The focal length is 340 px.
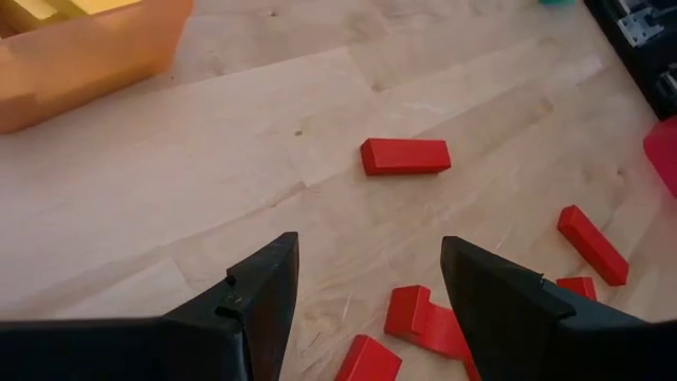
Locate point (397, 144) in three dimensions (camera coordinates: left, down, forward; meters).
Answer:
(-0.043, -0.038, 0.265)

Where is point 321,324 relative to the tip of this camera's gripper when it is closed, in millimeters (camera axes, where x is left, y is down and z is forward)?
(23, 61, 101)

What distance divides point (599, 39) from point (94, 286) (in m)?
0.745

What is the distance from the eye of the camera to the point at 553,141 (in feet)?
1.306

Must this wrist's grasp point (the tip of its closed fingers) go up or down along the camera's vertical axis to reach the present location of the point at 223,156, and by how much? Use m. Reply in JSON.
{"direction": "up", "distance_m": 0.043}

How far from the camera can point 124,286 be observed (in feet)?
0.567

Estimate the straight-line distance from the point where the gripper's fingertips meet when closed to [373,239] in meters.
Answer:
0.138

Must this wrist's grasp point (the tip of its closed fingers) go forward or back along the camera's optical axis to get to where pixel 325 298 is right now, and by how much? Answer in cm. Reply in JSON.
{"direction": "forward", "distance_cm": 10.8}

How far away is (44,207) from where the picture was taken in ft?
0.551

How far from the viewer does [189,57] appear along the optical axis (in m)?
0.227

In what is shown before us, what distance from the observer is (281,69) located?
0.257 meters

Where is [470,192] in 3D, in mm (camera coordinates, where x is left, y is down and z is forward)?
(-115, -2, 306)

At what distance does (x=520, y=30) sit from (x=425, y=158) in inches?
12.13

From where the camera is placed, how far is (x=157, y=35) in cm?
17.8

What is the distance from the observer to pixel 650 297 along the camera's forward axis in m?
0.386

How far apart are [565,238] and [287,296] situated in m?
0.357

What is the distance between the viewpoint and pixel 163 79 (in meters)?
0.214

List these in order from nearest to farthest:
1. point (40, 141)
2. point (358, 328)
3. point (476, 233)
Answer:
point (40, 141)
point (358, 328)
point (476, 233)

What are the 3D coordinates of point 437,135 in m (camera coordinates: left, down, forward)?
(-0.087, -0.052, 0.310)

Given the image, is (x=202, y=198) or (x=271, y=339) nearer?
(x=271, y=339)

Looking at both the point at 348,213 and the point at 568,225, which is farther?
the point at 568,225

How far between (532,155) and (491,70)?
106mm

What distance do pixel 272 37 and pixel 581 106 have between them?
42.5 centimetres

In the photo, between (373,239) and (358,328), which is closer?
(358,328)

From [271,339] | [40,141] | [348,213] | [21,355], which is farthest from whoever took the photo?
[348,213]

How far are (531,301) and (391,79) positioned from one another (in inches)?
10.63

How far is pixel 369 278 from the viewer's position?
235 millimetres
